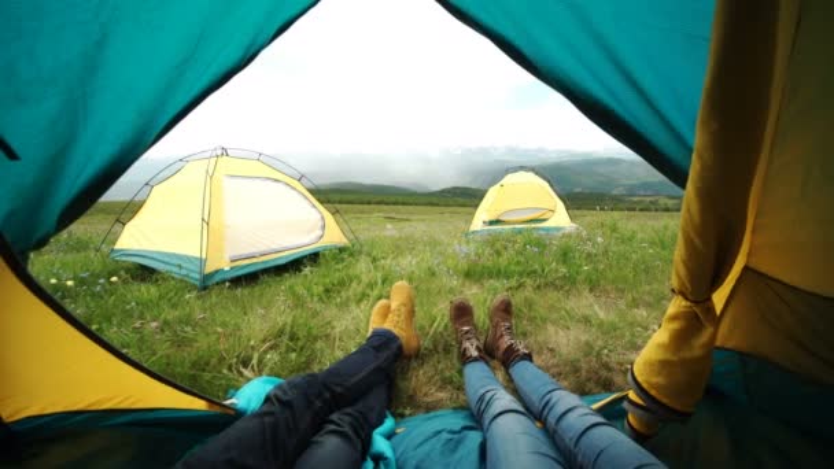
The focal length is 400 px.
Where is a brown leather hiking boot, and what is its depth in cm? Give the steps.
Location: (504, 333)
Endpoints: (498, 295), (509, 366)
Apparent size = √((509 - 498)² + (366 - 295)²) = 72 px
Physical size ≈ 23.8 cm
Distance from the camera = focal length · physical size / apparent size = 400 · 23.8 / 72 = 132.2 cm
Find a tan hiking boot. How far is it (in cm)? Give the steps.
Location: (403, 318)
Endpoints: (398, 281), (409, 357)
Apparent size = √((409 - 398)² + (357 - 281)²) = 77 px
Physical size ≈ 27.2 cm
Distance from the camera = focal length · physical size / apparent size = 400 · 27.2 / 77 = 141.3 cm
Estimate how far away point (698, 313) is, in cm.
80.6
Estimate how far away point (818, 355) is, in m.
0.90
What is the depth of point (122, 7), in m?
0.85
